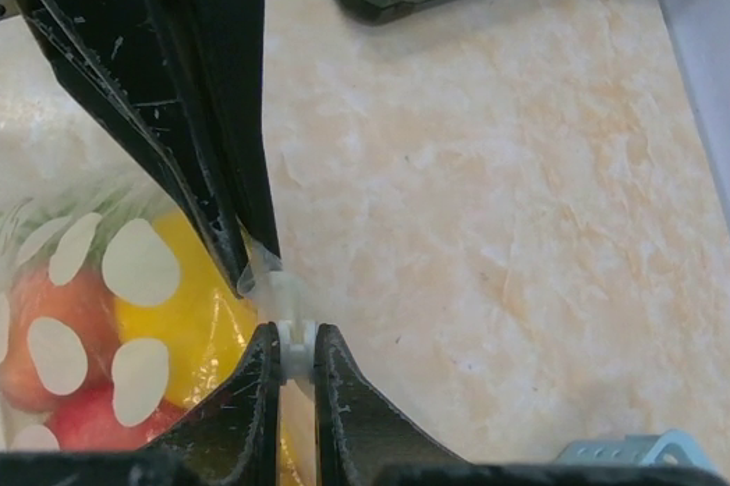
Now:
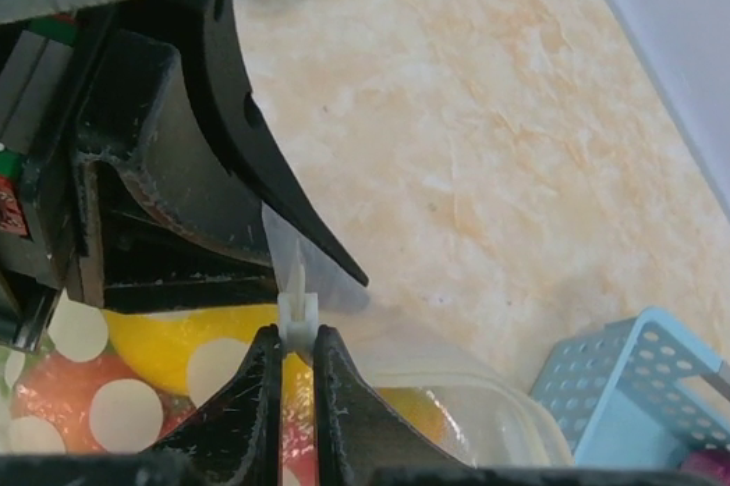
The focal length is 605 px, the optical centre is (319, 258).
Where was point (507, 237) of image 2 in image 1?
[549, 325]
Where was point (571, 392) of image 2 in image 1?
out of view
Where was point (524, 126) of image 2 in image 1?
[591, 224]
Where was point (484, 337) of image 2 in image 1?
[502, 415]
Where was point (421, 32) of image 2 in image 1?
[514, 112]
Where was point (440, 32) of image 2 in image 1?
[532, 117]
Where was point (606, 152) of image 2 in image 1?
[665, 271]
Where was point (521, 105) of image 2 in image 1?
[593, 204]
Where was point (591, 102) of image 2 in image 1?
[661, 219]
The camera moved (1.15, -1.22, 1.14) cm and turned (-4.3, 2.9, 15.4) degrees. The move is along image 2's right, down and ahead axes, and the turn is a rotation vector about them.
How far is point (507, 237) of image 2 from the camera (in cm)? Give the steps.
In image 1: (549, 325)
Lens distortion: small
Corrected for the turn = (549, 325) rotated by (4.3, -2.9, -15.4) degrees = (518, 221)
Parallax in y = 221 - 237 = -16 px
Pixels from centre = 221 - 258 = -37 px
Depth = (focal length × move down - pixels from centre × move ahead) / parallax = (605 × (-1.22) - (-37) × 1.14) / (-16) = (-738.1 - (-42.18)) / (-16) = -695.92 / (-16) = 43.5 cm
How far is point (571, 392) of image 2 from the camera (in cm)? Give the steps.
In image 1: out of view, so can't triangulate
Depth by eye ≈ 36.9 cm
